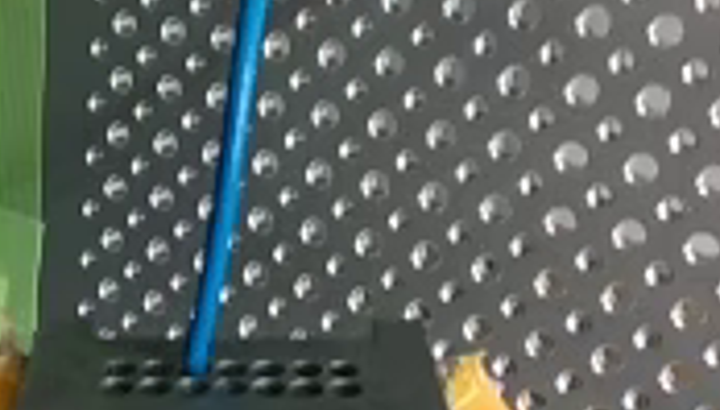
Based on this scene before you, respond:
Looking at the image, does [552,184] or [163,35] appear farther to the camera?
[163,35]

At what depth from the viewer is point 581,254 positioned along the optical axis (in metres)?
0.389

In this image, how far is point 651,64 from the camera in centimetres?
36.8

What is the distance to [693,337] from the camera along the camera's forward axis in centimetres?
37.9

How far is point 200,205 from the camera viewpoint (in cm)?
43.6

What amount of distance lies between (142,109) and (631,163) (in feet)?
0.554

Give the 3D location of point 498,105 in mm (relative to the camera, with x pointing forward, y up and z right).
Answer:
(388, 30, 42)

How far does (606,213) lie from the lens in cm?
38.2

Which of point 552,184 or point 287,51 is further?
point 287,51

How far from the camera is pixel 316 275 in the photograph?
1.388 ft

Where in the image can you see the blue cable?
(254, 47)

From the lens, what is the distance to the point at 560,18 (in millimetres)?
376

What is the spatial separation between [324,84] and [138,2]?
2.97 inches

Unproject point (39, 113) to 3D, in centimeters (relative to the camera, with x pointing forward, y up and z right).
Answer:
(45.6, 3.4, -11.9)

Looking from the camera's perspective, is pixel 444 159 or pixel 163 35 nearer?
pixel 444 159

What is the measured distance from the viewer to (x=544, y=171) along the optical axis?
15.22 inches

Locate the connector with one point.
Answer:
(233, 395)

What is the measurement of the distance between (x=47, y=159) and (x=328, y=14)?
12.8cm

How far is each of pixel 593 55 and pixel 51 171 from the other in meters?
0.203
